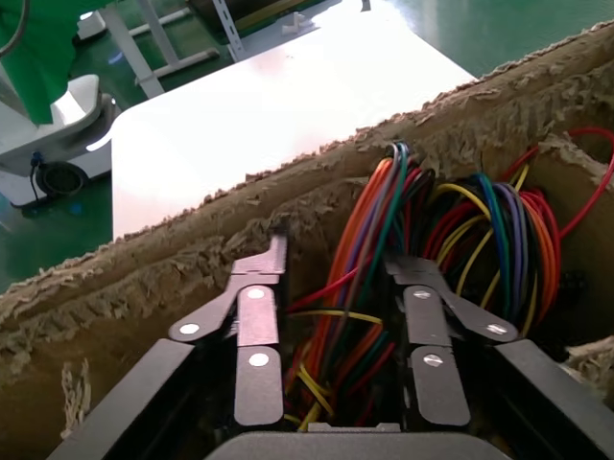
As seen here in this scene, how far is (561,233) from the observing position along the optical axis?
0.509 ft

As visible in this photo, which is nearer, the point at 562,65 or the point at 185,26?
the point at 562,65

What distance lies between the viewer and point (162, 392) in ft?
0.272

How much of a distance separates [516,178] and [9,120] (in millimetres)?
1893

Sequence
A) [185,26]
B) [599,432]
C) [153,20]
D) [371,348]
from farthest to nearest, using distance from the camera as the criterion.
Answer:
[185,26], [153,20], [371,348], [599,432]

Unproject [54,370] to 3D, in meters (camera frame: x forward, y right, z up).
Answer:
(0.164, -0.100, -0.056)

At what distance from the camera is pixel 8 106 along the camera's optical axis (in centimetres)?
153.7

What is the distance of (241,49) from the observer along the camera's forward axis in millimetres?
1391

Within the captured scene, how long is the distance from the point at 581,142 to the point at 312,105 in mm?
541

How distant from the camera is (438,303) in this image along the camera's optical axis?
0.111 meters

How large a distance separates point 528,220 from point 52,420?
21.0 centimetres

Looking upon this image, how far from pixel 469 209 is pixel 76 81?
210.1 centimetres

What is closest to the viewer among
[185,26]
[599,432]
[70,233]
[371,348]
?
[599,432]

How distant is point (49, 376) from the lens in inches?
6.47

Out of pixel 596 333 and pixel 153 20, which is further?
pixel 153 20

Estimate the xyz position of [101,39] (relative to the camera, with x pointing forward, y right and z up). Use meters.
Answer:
(3.140, -1.555, 1.439)

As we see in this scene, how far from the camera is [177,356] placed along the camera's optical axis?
9.2cm

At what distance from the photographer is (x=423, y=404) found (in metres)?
0.078

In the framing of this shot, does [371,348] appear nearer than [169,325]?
Yes

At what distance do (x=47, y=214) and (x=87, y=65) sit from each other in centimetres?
154.1

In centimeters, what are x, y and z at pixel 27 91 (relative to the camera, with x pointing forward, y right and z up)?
(120.0, -81.1, 40.2)

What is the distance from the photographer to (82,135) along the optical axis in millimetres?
1705

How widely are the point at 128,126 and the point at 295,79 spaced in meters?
0.331
